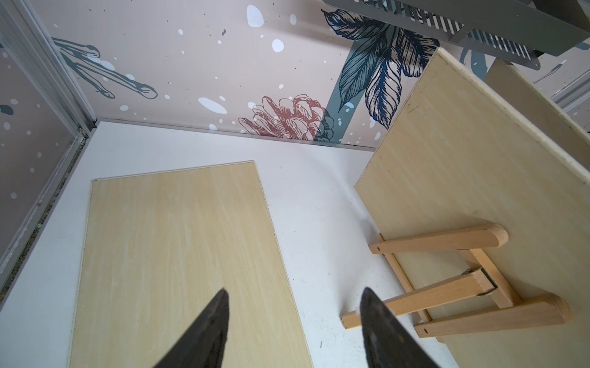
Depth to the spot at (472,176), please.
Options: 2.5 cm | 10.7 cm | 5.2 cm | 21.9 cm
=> 21.9 cm
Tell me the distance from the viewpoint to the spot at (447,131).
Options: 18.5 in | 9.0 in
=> 9.0 in
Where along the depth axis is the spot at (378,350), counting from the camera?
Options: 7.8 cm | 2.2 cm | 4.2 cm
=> 7.8 cm
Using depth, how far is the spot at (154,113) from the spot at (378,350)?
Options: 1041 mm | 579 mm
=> 579 mm
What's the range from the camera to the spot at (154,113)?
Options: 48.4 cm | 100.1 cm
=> 48.4 cm
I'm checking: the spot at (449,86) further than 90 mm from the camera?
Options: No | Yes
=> Yes
